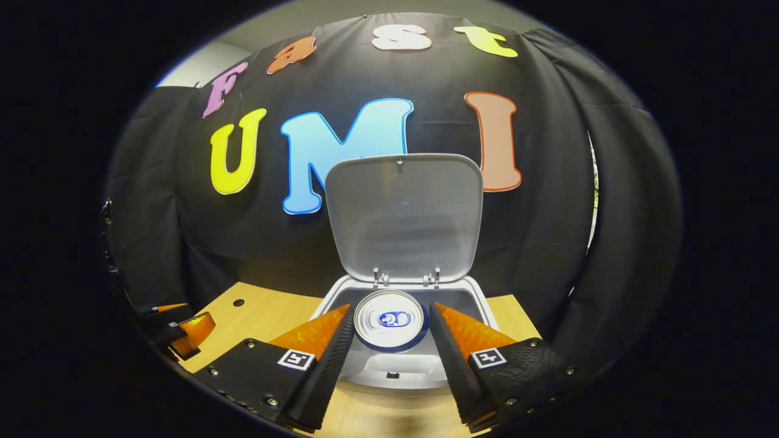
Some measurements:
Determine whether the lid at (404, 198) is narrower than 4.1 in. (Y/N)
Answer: N
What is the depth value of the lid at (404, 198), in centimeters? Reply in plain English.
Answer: Looking through the camera, the lid at (404, 198) is about 21.0 cm away.
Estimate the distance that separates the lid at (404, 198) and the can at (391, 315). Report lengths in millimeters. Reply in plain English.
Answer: The estimated distance from the can at (391, 315) to the lid at (404, 198) is 135 mm.
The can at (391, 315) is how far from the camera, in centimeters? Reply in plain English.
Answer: The depth of the can at (391, 315) is 13.5 cm.
